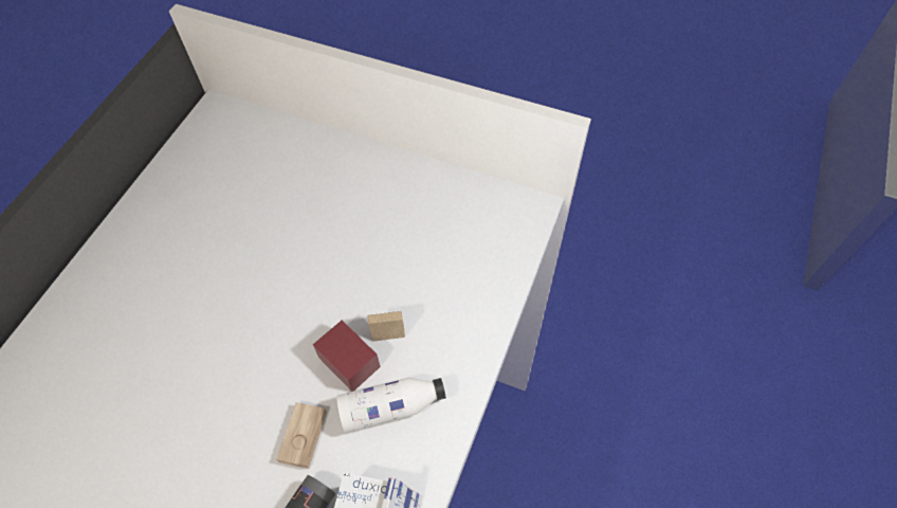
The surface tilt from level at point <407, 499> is 69°.
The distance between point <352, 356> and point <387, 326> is 7 cm.
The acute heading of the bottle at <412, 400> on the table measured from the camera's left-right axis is 15°.
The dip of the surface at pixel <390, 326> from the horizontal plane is 89°.
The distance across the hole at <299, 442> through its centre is 2 cm.
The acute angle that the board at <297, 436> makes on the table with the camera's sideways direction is 78°.
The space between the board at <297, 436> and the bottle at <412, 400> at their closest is 2 cm.
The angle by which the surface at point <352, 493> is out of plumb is 90°.
